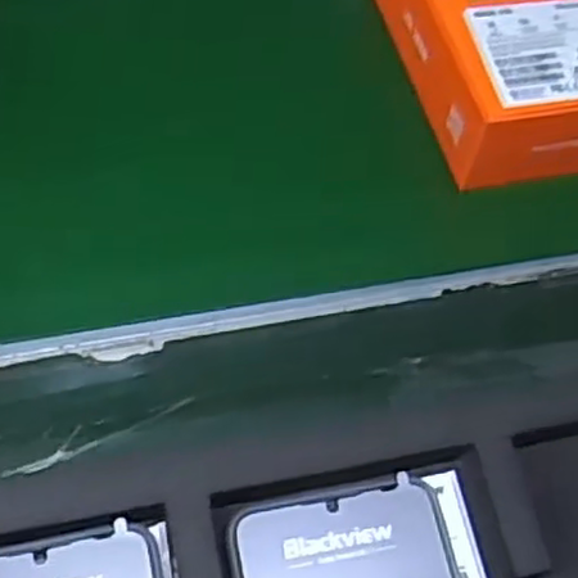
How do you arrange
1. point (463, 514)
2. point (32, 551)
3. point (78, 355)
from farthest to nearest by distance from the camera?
point (78, 355) → point (463, 514) → point (32, 551)

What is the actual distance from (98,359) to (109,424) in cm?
3.4

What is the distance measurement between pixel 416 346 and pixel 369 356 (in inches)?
0.98

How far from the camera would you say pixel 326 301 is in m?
0.443

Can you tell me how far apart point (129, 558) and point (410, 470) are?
0.354ft

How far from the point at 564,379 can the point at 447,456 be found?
0.294ft

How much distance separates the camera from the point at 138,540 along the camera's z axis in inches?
12.02

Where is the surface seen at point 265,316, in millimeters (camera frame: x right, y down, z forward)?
(-12, 14, 432)

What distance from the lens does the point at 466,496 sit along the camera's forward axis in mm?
339

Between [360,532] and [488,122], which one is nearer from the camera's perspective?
[360,532]

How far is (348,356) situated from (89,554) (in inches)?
6.42

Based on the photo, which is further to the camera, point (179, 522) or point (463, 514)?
point (463, 514)

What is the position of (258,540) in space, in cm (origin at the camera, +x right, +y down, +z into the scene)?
(-1.1, 9.0, 31.1)

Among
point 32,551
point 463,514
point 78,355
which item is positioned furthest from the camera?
point 78,355

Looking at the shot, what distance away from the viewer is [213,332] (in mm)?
422

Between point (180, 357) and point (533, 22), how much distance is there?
0.874 ft

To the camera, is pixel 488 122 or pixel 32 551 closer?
pixel 32 551

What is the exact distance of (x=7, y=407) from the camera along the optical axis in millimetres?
388

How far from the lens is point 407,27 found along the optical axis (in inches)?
20.42

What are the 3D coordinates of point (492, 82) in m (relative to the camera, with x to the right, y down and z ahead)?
(0.104, -0.105, 0.452)

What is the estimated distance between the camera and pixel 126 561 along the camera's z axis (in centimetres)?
30.2

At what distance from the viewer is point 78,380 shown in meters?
0.398

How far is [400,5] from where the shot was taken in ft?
1.722
